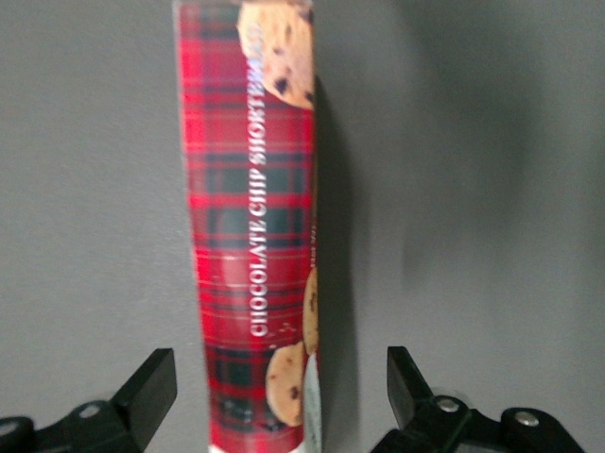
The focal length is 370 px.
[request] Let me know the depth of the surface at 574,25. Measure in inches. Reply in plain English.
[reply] The surface at 574,25 has a depth from the camera of 7.2 inches.
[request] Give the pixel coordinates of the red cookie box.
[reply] 253,226
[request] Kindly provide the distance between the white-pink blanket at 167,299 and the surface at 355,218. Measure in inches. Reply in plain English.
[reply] This photo doesn't show any white-pink blanket.
